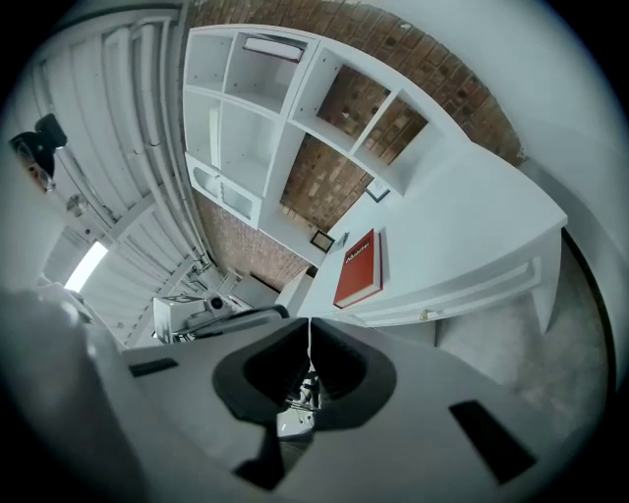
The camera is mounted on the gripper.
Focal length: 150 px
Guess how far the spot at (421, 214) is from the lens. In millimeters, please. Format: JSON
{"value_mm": 348}
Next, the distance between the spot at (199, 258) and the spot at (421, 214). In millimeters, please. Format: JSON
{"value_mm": 3515}
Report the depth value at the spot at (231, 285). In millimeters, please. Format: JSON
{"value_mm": 3259}
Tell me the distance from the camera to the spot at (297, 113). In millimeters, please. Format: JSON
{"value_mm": 412}
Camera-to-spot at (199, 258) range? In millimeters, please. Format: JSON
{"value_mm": 2635}
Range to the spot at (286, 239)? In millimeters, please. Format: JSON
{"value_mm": 1029}
